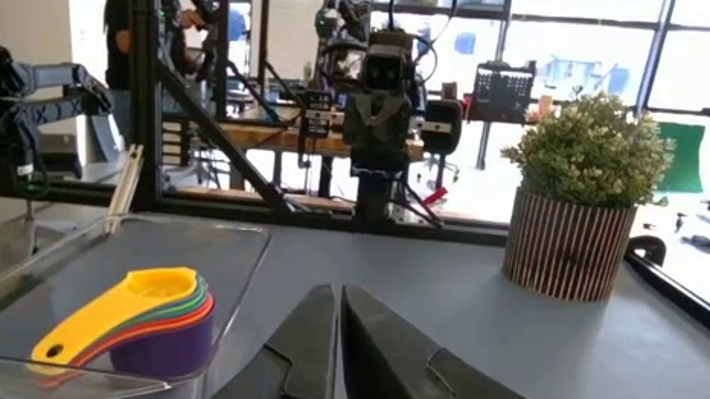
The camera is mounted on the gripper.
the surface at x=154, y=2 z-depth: 68.6 cm
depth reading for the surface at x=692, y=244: 367.0 cm
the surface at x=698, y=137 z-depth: 383.6 cm
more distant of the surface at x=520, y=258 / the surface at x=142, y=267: the surface at x=520, y=258
